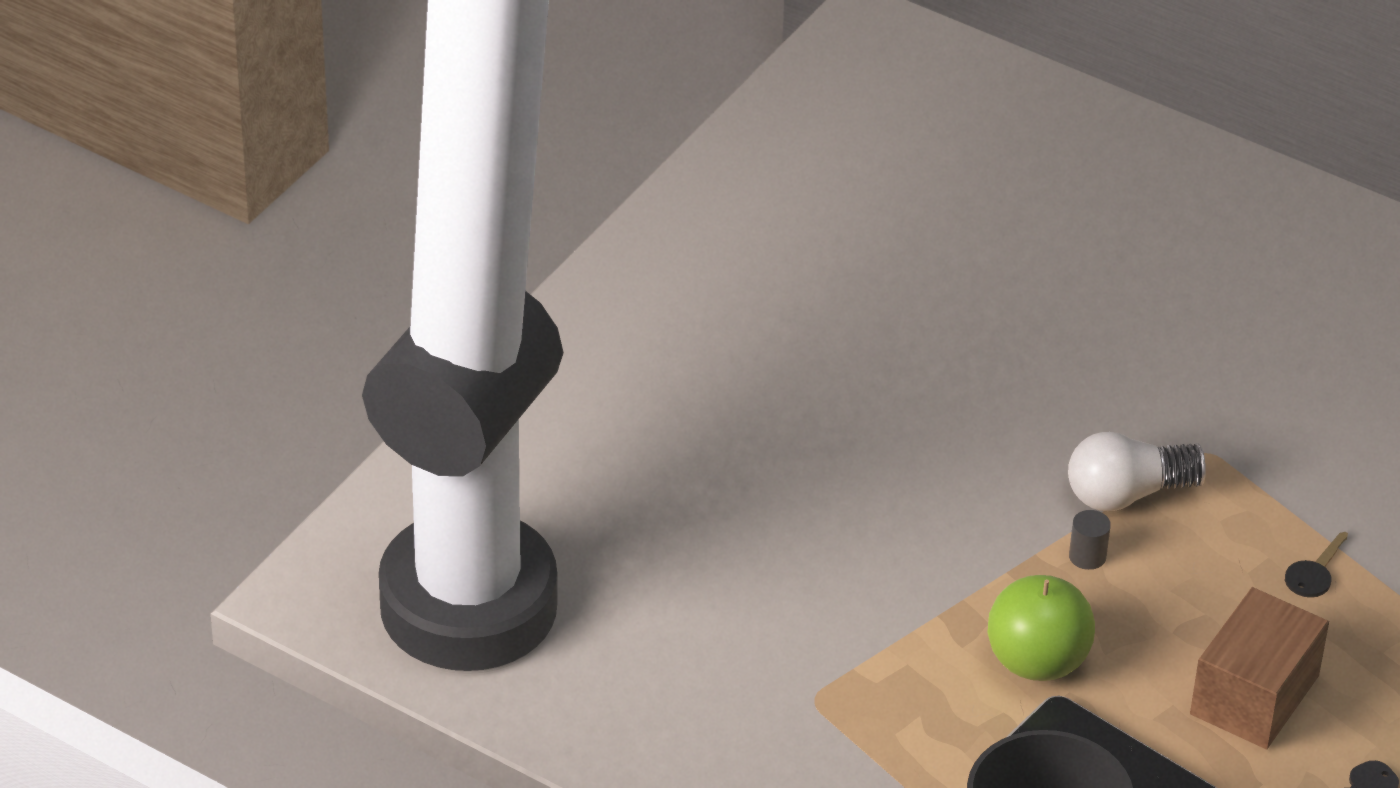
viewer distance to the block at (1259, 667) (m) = 2.27
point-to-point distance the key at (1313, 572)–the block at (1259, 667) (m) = 0.13
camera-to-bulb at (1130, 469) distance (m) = 2.39
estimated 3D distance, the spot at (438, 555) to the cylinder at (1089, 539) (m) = 0.38
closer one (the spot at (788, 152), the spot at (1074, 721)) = spot at (1074, 721)
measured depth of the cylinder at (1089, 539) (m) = 2.37
